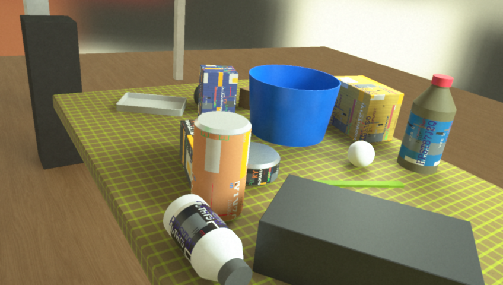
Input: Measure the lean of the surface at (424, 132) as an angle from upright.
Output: 0 deg
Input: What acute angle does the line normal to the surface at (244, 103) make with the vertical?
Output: 90 deg
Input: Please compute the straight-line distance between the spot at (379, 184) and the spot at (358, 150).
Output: 2.6 in
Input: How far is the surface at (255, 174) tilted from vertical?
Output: 0 deg
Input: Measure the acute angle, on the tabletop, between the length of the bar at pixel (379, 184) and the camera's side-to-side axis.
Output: 8 deg
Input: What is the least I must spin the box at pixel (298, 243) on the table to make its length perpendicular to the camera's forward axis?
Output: 21 deg
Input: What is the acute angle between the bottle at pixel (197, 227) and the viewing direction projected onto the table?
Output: 36 deg
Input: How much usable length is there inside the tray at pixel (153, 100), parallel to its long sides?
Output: 4.9 in
